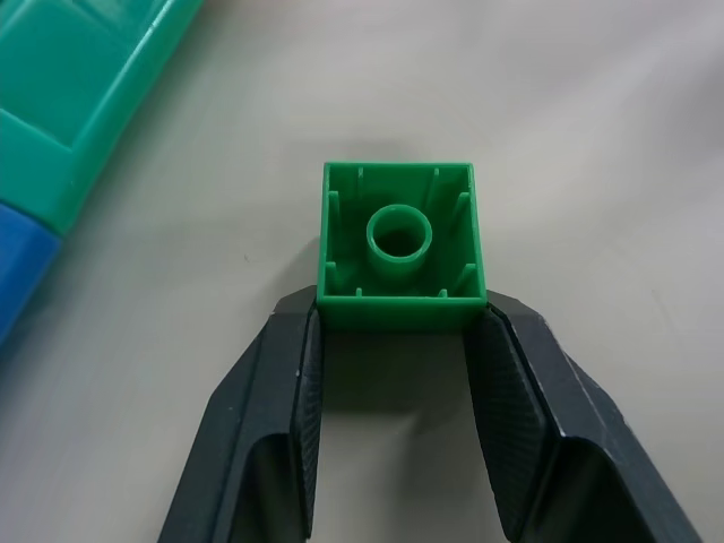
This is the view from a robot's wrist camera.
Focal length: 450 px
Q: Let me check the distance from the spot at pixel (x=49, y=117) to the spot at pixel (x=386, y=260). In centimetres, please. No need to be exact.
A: 7 centimetres
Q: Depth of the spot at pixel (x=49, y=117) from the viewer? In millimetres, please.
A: 89 millimetres
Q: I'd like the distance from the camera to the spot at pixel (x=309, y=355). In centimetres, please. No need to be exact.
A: 7 centimetres
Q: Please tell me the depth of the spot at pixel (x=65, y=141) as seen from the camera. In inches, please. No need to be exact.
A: 4 inches
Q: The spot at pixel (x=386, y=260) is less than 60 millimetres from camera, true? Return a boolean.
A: false
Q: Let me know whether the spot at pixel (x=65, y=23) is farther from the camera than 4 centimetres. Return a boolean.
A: true
